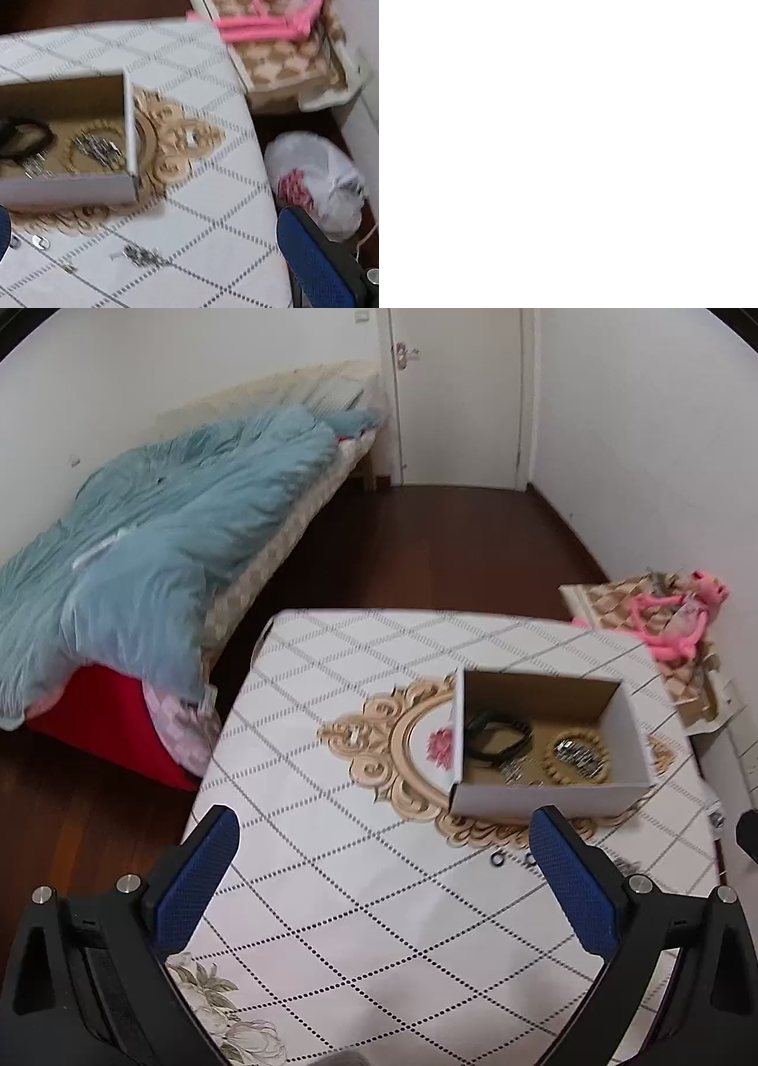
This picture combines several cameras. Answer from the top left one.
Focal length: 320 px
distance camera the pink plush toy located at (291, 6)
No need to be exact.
0.75 meters

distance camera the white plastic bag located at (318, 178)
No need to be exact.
0.65 meters

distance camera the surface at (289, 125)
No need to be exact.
0.87 meters

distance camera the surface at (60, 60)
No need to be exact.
0.42 meters

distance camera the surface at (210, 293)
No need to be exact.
0.28 meters

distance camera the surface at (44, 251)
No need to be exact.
0.29 meters

